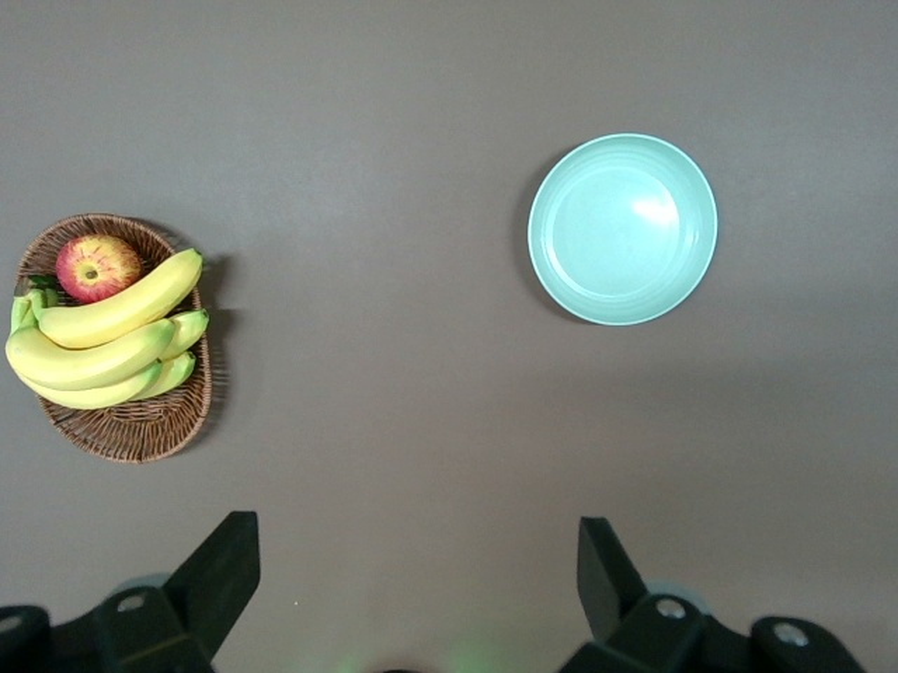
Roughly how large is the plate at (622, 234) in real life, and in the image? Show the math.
True size: about 19.9 cm
Opposite edges: (622, 133), (622, 324)
Size in pixels = 324 - 133 = 191 px
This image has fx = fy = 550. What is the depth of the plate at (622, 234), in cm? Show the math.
Distance = focal length * true size / size in pixels = 550 * 19.9 / 191 = 57.3 cm
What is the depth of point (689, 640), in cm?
9.6
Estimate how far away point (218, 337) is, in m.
0.626
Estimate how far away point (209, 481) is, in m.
0.661
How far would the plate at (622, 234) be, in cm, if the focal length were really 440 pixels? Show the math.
Distance = focal length * true size / size in pixels = 440 * 19.9 / 191 = 45.8 cm
